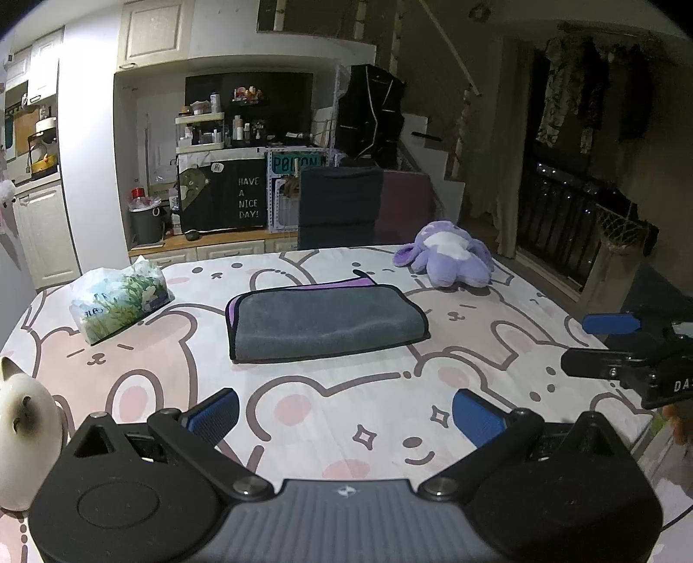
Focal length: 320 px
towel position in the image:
<325, 323>
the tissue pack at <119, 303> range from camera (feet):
1.4
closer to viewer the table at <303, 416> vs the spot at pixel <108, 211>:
table at <303, 416>
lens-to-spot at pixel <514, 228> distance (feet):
9.1
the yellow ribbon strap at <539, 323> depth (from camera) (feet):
Yellow ribbon strap not visible
